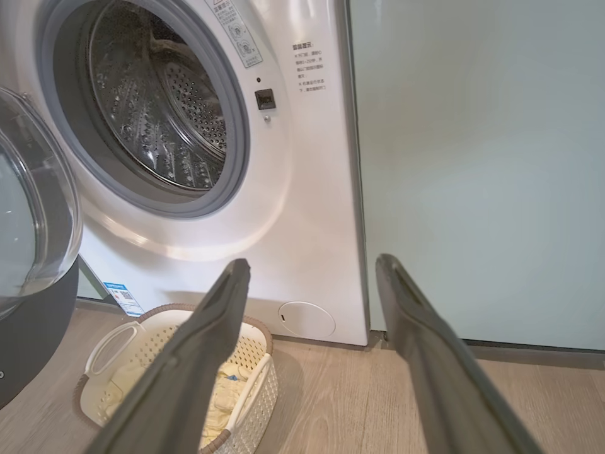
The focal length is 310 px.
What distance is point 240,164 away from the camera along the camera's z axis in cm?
43.2

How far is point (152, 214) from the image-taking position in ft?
1.80

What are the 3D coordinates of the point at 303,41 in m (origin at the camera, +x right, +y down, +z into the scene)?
(0.001, -0.185, 0.306)

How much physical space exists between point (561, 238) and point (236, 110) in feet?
1.39

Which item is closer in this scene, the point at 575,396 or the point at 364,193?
the point at 364,193

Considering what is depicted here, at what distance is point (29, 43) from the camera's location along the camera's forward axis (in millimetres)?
407

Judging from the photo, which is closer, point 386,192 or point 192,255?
point 386,192

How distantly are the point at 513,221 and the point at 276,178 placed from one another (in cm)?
30.2

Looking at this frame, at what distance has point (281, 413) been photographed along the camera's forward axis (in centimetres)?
53.5

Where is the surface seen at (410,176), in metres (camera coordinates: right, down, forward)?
(0.128, -0.060, 0.361)

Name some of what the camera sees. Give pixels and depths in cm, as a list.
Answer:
- basket (164, 312): 59.4 cm

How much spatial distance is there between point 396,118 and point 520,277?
0.912 feet

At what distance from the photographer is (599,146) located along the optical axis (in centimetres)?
28.9

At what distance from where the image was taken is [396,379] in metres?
0.55

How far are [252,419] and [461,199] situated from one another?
0.39 meters

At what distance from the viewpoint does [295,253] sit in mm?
485

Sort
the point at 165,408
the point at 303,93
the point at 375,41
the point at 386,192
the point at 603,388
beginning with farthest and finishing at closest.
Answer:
the point at 603,388 > the point at 386,192 > the point at 303,93 > the point at 375,41 > the point at 165,408

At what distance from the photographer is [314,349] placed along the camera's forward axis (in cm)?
62.8
